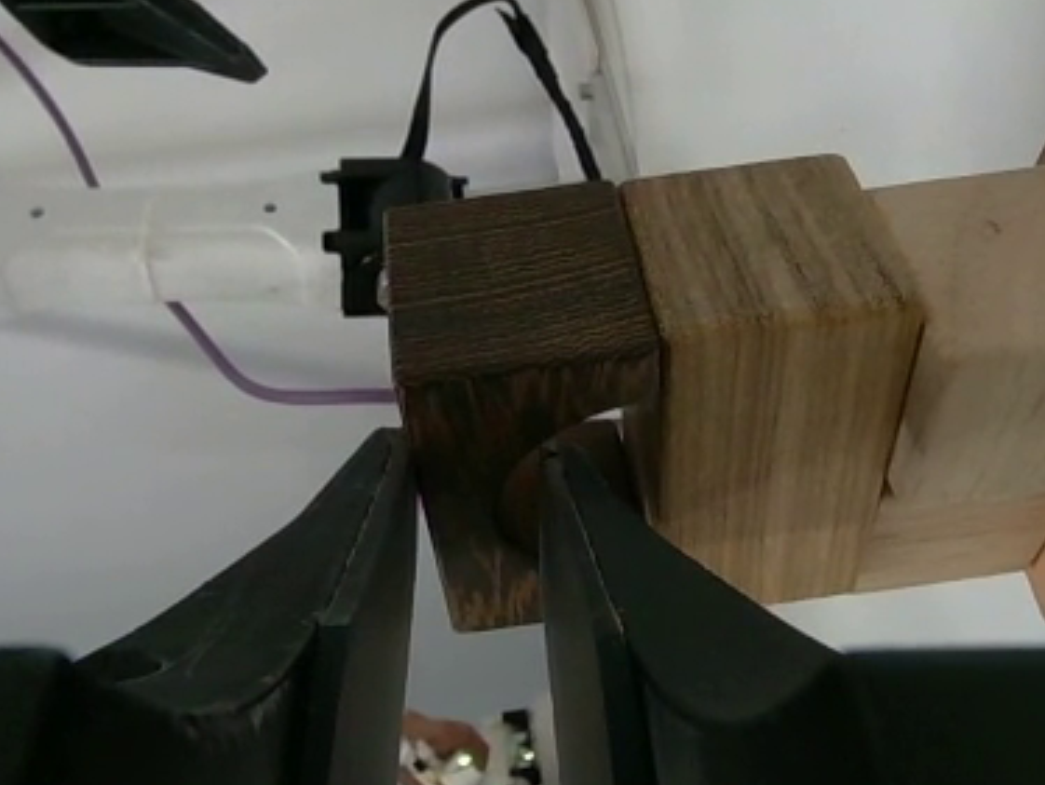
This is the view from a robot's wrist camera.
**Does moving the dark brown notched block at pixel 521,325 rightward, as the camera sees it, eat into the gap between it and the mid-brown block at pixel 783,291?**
Yes

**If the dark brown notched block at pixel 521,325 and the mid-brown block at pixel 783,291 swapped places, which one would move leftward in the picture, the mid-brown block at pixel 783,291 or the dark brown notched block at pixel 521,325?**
The mid-brown block

